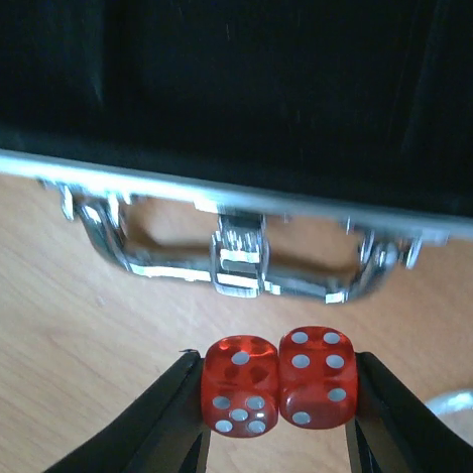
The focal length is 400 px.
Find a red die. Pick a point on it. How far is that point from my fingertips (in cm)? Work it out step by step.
Where the fingertips would meet: at (278, 370), depth ≈ 9.5 cm
Red die: at (240, 384), depth ≈ 8.0 cm
Forward = object depth - fingertip depth = 8.0 - 9.5 = -1.5 cm
Right of the fingertips ≈ -0.8 cm
Down from the fingertips ≈ -0.3 cm
Total distance = sqrt(forward^2 + right^2 + down^2) = sqrt((-1.5)^2 + (-0.8)^2 + (-0.3)^2) = 1.7 cm
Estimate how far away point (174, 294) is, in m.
0.16
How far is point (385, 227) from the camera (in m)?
0.12
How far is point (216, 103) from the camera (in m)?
0.12
